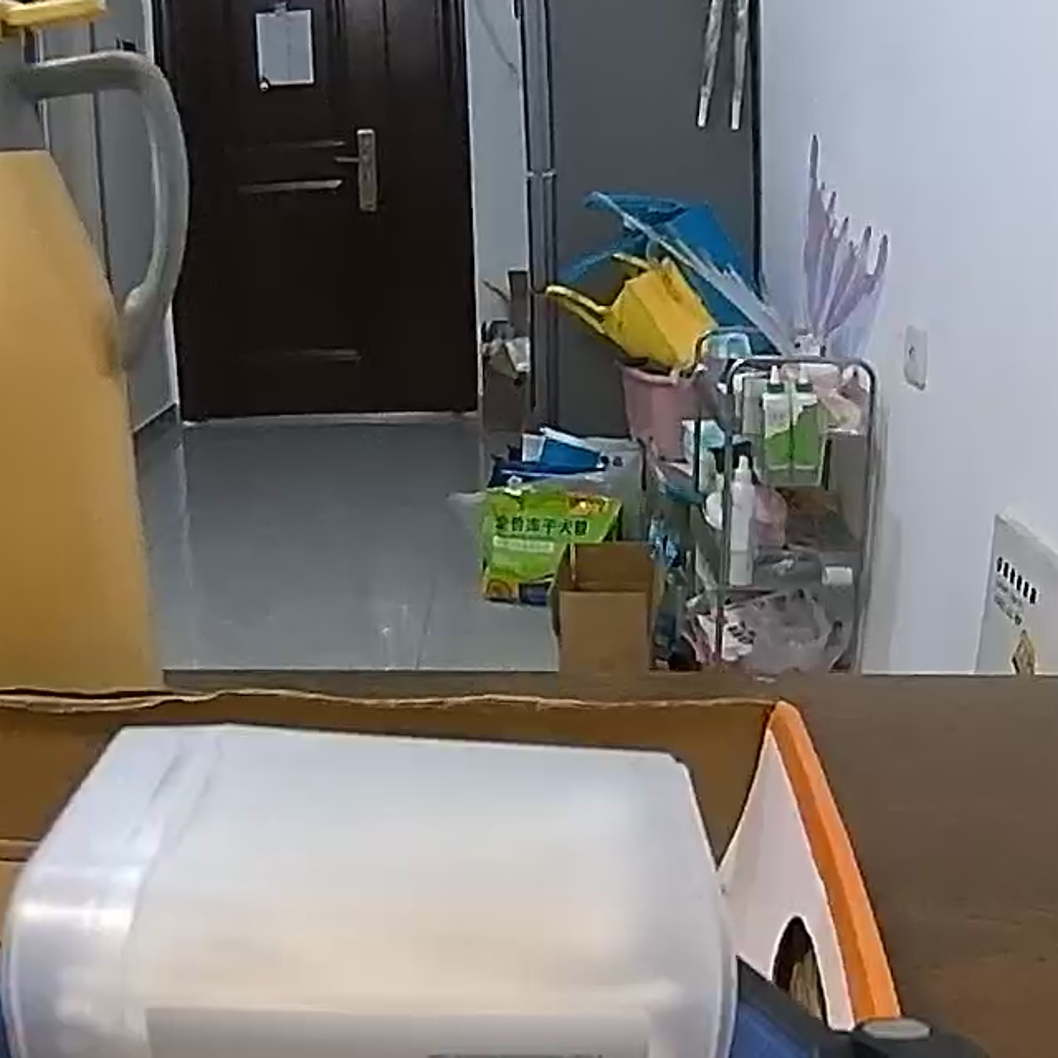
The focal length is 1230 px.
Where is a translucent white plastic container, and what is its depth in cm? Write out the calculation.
Position in the image: (271, 954)
Endpoints: (6, 936), (732, 980)
Size in pixels = √((732 − 6)² + (980 − 936)²) = 727 px
Physical size ≈ 7.3 cm
Distance from the camera = focal length × physical size / size in pixels = 1230 × 7.3 / 727 = 12.4 cm
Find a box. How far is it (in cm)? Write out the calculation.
Position in the image: (610, 589)
Endpoints: (552, 610), (655, 610)
Size in pixels = 655 − 552 = 103 px
Physical size ≈ 17.9 cm
Distance from the camera = focal length × physical size / size in pixels = 1230 × 17.9 / 103 = 213.8 cm
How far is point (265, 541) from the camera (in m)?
3.44
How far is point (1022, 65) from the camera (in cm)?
114.4
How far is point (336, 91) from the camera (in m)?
4.21
